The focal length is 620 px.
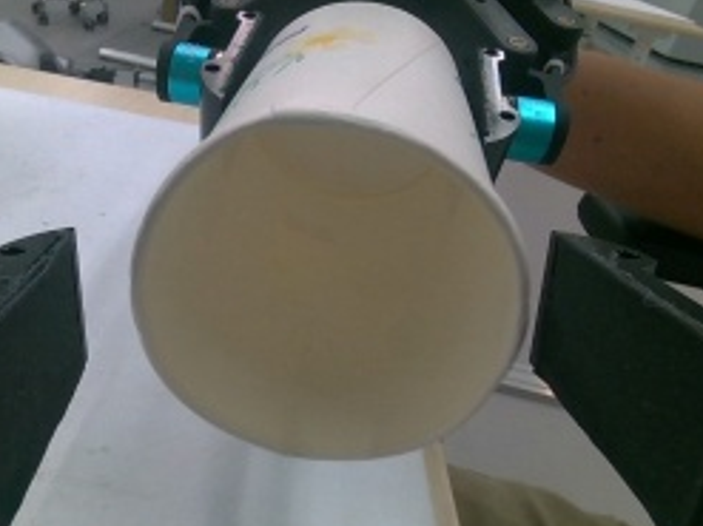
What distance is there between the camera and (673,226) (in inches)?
14.35

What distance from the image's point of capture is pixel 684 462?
0.244 ft

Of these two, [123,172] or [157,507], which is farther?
[123,172]

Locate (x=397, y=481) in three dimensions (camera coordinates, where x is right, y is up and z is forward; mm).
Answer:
(16, -82, 238)

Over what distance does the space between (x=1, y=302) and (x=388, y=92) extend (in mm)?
68

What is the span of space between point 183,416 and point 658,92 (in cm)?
27.5

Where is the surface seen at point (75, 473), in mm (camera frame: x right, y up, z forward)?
(-94, -72, 198)

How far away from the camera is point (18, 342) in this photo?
2.98 inches

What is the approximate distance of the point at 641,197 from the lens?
1.148 ft

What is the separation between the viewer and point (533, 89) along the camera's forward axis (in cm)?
16.6

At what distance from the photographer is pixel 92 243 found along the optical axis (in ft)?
1.04

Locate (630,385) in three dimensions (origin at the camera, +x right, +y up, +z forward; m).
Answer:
(0.035, -0.016, 0.085)

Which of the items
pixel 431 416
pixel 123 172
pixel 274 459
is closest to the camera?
pixel 431 416

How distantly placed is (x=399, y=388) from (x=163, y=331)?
0.04 m

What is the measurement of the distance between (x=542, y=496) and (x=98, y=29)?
3.44 m

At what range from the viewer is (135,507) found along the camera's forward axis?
0.638 ft

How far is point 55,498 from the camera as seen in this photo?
188 millimetres

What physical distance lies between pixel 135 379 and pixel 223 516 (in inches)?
2.79

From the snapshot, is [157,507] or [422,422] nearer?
[422,422]

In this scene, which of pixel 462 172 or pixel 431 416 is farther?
pixel 431 416

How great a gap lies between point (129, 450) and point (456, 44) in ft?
0.56

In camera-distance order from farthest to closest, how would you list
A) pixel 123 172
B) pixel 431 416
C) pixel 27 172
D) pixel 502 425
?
1. pixel 502 425
2. pixel 123 172
3. pixel 27 172
4. pixel 431 416

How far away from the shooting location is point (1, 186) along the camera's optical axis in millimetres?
341
